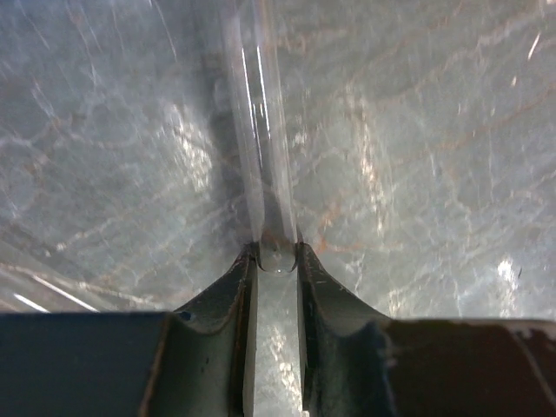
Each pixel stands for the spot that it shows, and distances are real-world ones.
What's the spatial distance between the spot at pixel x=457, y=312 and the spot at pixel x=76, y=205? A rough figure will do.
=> The distance is about 19 cm.
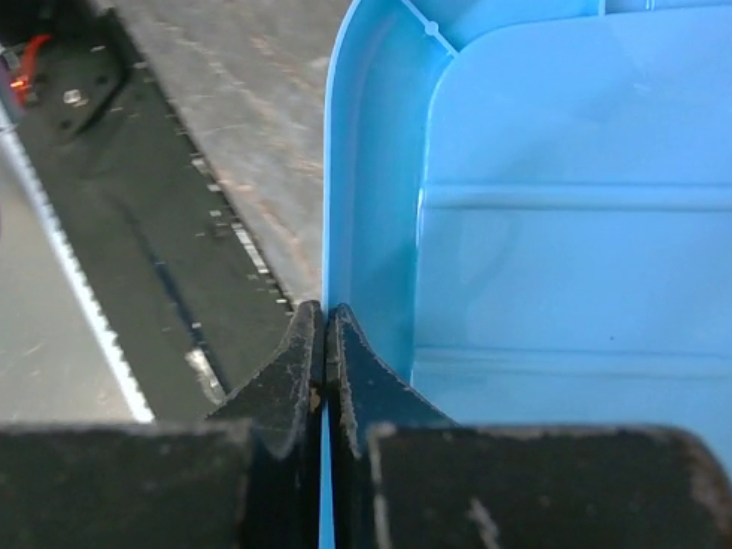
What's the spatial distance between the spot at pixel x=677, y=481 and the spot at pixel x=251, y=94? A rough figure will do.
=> The distance is about 30 cm.
